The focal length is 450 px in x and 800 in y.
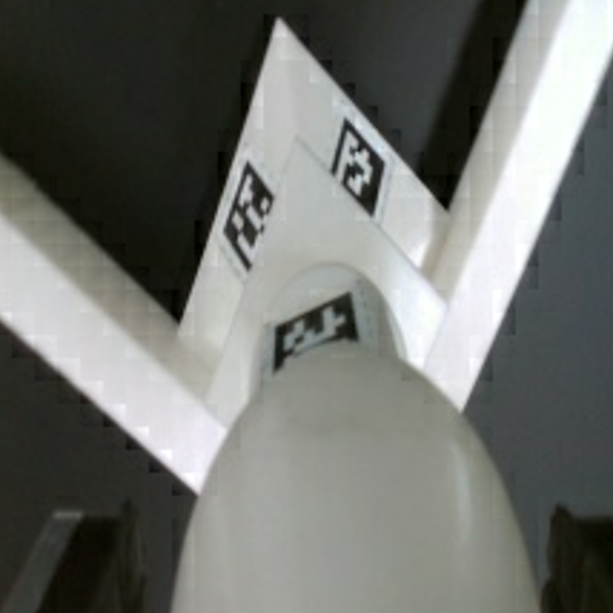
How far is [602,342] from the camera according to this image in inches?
8.46

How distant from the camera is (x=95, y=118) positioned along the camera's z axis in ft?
0.61

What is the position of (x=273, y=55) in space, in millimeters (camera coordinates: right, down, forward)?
(-13, -55, 175)

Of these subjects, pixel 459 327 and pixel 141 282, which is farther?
pixel 141 282

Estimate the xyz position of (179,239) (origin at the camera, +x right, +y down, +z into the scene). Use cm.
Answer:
(-5.5, -1.6, 19.5)

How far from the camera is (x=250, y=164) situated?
178mm

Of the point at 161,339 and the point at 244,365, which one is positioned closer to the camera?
the point at 244,365

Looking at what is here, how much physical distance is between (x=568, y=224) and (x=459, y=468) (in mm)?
171

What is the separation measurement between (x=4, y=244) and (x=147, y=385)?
0.06 metres

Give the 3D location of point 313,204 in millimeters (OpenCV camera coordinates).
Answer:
(2, -17, 132)

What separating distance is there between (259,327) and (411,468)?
7.8 cm

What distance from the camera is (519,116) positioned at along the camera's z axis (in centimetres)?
16.6

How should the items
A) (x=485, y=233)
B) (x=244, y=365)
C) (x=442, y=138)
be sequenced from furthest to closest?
1. (x=442, y=138)
2. (x=485, y=233)
3. (x=244, y=365)

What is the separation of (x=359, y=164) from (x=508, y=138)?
0.06 meters

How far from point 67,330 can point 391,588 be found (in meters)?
0.15

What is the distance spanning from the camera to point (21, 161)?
7.35 inches

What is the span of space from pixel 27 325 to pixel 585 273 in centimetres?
23.5

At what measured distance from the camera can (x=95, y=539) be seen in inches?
2.99

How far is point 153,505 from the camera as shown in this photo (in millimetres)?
215

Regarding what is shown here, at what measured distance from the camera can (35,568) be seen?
71 mm

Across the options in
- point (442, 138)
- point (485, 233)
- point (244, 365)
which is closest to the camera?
point (244, 365)

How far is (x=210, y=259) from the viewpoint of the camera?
186 millimetres

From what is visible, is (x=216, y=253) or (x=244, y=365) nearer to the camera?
(x=244, y=365)
